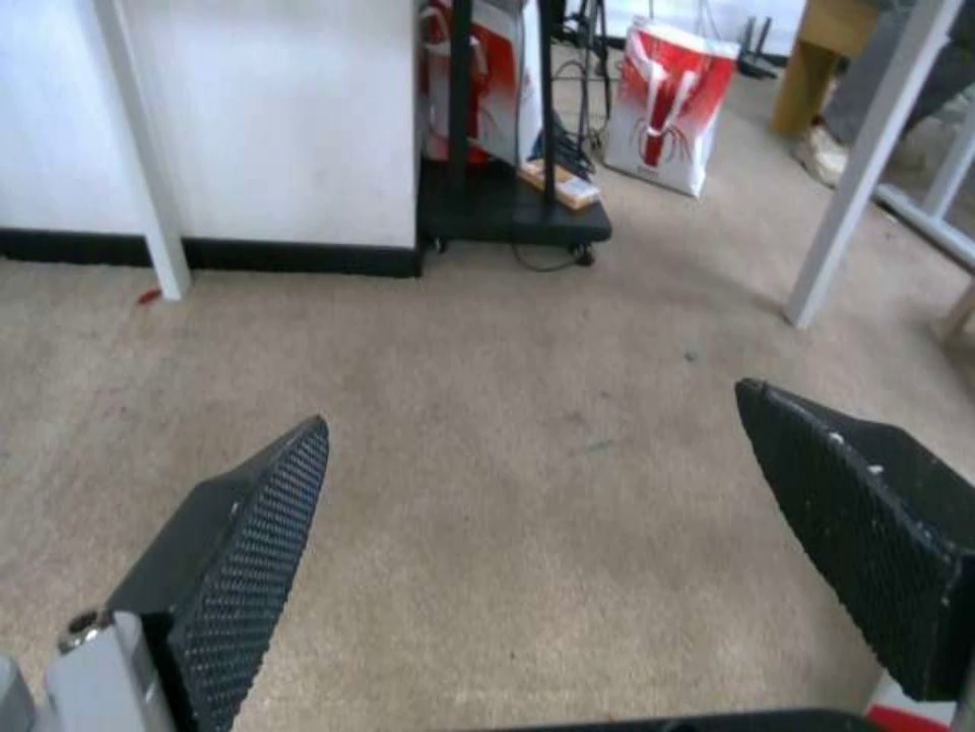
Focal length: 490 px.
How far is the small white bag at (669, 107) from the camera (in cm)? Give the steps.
Physical span ≈ 28.0 cm
Opposite edges: (615, 93), (717, 121)
Span in the image = √((717 - 615)² + (121 - 93)²) = 106 px
Depth = focal length · physical span / span in the image = 490 · 28.0 / 106 = 129.4 cm
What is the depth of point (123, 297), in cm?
84.7
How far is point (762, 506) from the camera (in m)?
0.69
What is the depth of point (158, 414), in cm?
68.6
